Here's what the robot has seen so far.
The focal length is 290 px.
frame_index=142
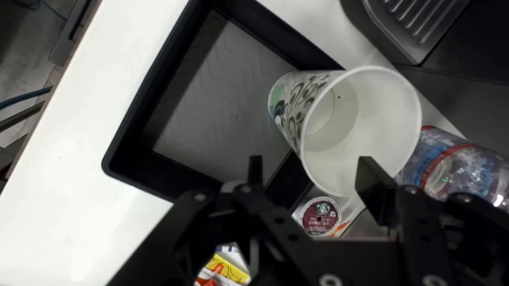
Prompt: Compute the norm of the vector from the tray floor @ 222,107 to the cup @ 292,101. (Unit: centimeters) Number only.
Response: 9.6

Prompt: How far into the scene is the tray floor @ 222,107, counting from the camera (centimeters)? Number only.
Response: 28.6

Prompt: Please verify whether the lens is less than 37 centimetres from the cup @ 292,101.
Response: yes

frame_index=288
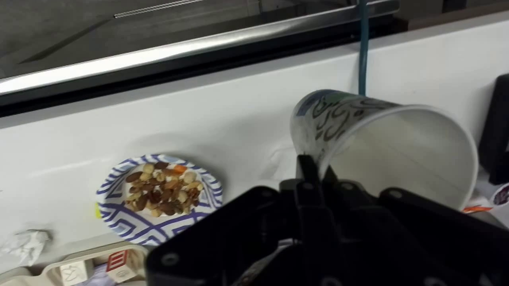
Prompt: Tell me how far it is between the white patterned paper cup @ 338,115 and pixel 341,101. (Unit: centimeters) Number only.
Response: 2.0

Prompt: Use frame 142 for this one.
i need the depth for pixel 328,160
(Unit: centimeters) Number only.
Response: 22.9

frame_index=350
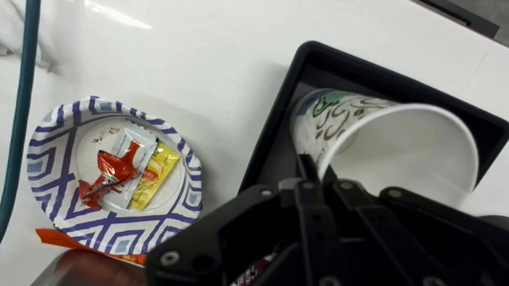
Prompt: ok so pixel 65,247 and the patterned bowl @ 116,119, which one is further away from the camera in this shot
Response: pixel 65,247

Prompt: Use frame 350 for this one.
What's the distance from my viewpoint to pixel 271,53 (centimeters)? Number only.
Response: 25.2

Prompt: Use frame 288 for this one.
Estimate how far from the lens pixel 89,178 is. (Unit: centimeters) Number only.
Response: 37.8

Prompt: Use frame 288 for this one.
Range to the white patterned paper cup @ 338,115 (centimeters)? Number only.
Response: 16.9

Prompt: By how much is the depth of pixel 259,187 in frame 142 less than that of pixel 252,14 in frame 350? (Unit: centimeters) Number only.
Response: 11.3

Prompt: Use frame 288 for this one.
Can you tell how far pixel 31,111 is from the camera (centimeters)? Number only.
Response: 37.1

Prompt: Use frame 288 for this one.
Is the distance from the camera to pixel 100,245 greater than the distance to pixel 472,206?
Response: no

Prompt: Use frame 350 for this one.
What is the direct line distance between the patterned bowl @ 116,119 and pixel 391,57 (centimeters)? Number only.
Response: 25.2

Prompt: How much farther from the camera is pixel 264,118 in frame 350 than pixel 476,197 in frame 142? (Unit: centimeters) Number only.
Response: 15.4

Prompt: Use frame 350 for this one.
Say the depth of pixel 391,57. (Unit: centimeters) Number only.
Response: 25.2

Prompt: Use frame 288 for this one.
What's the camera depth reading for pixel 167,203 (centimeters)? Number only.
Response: 40.9

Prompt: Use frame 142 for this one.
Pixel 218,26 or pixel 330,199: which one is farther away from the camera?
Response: pixel 330,199

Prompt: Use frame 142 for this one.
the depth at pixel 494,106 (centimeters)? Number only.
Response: 24.8

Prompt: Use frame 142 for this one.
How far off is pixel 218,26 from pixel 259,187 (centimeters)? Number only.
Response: 18.3

